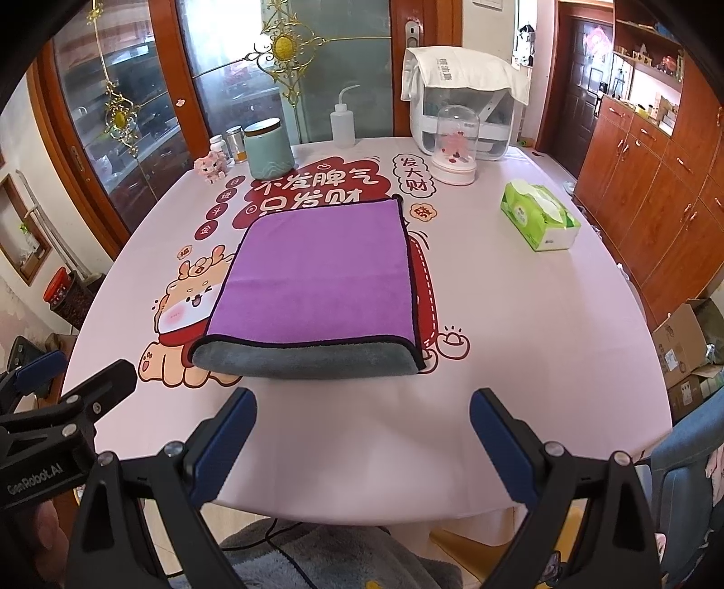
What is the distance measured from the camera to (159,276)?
1.428 ft

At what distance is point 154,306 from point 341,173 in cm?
48.3

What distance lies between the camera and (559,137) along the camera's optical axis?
2059mm

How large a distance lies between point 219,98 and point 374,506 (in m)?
1.033

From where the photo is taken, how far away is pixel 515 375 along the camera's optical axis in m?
0.293

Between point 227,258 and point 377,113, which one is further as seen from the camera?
point 377,113

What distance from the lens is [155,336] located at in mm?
356

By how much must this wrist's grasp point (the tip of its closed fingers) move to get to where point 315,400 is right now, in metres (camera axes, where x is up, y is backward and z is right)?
(-0.062, -0.166, -0.054)

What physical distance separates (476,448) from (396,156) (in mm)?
655

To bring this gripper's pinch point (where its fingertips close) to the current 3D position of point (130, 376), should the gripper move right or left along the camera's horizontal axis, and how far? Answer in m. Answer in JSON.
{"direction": "left", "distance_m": 0.124}

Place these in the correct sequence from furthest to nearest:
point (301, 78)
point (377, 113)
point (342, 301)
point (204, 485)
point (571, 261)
point (377, 113) > point (301, 78) > point (571, 261) > point (342, 301) > point (204, 485)

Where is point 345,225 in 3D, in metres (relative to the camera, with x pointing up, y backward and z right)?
(0.146, -0.455, -0.030)

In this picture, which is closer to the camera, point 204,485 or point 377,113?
point 204,485

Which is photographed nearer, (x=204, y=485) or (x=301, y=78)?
(x=204, y=485)

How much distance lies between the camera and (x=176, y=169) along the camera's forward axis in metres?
1.491

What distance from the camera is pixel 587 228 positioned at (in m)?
0.449

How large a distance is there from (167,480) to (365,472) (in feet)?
0.764

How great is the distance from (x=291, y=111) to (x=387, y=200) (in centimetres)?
52.0

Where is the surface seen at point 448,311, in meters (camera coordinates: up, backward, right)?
(0.000, -0.351, 0.112)

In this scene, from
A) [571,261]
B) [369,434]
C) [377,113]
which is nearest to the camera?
[369,434]

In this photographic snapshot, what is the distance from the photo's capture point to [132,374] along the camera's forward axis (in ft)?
0.351

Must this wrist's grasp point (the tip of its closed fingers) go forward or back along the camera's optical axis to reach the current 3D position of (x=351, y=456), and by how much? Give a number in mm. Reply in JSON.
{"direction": "forward", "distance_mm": 129}

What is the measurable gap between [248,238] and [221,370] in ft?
0.842

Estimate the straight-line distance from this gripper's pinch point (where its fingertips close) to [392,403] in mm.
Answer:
175

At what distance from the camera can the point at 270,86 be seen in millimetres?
583

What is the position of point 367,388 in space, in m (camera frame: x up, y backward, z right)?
(-0.085, -0.301, 0.005)

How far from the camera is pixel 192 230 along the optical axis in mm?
507
